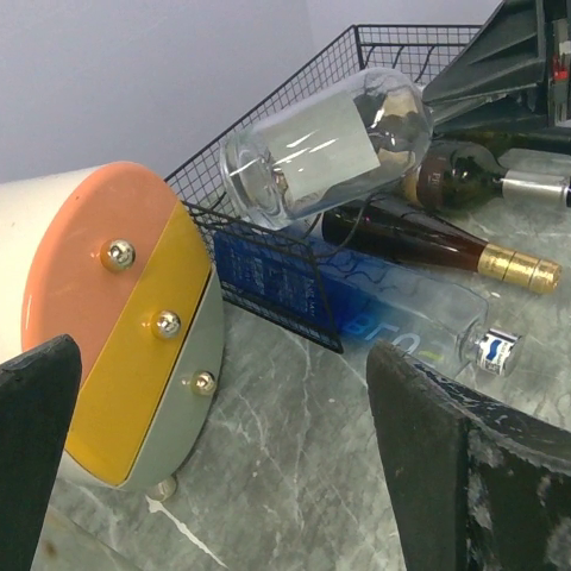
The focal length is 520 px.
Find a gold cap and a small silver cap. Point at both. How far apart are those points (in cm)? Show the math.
Gold cap: pixel (512, 267), depth ≈ 44.9 cm
Small silver cap: pixel (501, 344), depth ≈ 37.3 cm
Gap across the image ≈ 7.7 cm
Depth gap = 44.9 - 37.3 = 7.6 cm
Distance = √(gap across the image² + depth gap²) = √(7.7² + 7.6²) = 10.8 cm
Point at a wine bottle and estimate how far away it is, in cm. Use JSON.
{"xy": [459, 179], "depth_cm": 51.7}
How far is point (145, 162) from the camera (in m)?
0.669
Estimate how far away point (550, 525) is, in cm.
6.1
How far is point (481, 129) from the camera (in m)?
0.397
